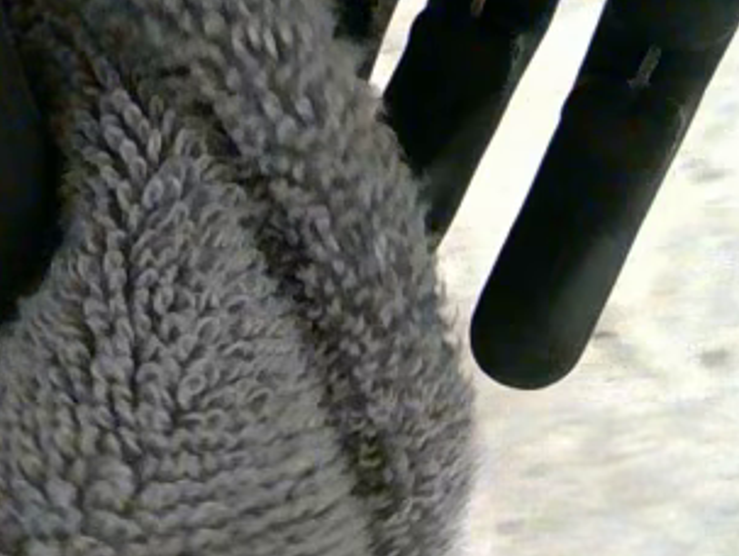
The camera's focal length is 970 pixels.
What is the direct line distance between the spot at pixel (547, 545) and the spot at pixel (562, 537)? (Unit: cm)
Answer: 0.9
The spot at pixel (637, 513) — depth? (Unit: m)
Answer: 0.531
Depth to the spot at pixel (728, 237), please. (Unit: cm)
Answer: 58.7
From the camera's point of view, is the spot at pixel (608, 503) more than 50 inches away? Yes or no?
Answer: No
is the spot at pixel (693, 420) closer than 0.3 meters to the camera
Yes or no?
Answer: No
